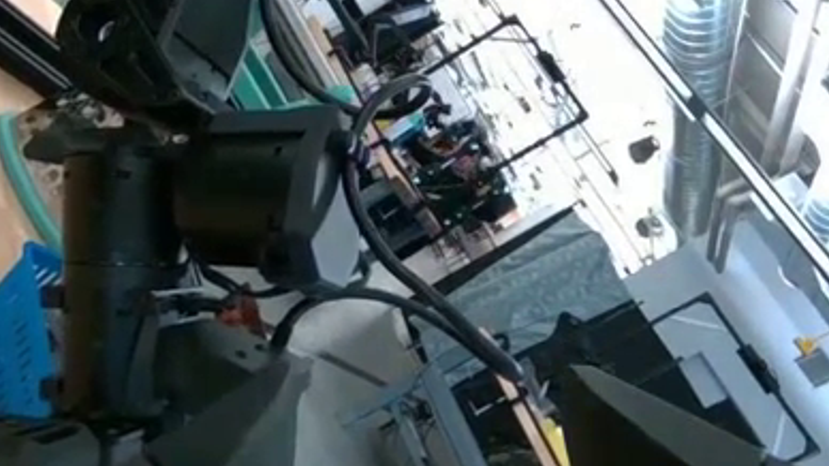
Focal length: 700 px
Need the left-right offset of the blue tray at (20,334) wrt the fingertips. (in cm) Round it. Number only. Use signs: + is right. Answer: -20
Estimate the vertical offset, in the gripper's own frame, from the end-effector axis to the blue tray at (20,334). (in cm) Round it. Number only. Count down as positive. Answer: 11
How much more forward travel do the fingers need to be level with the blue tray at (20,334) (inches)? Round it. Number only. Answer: 10
